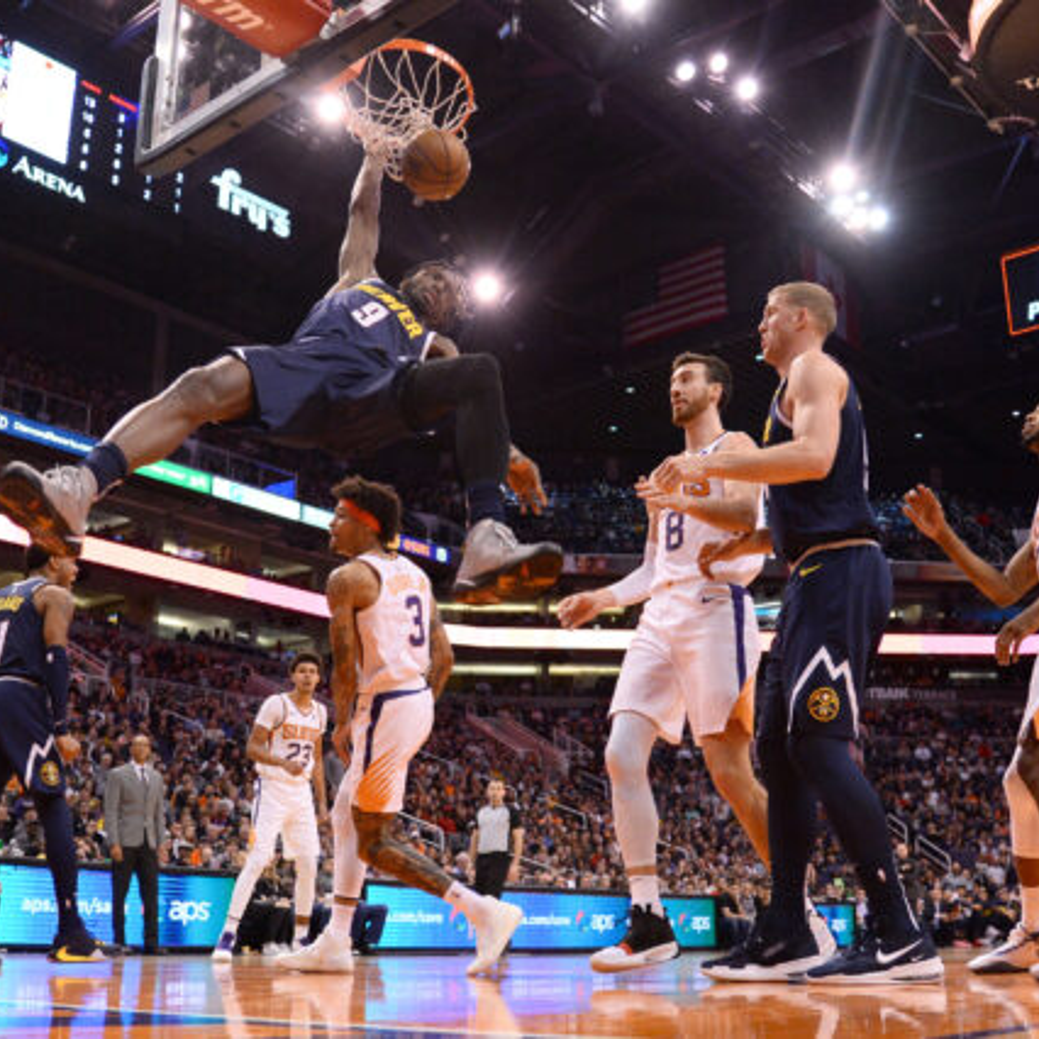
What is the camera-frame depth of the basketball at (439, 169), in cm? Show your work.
Edges: (434, 128), (434, 202)
True span parallel to the image plane ≈ 31.1 cm
Span in the image = 202 - 128 = 74 px
Focal length ≈ 1230 px
Distance = focal length * true span / span in the image = 1230 * 31.1 / 74 = 516.9 cm
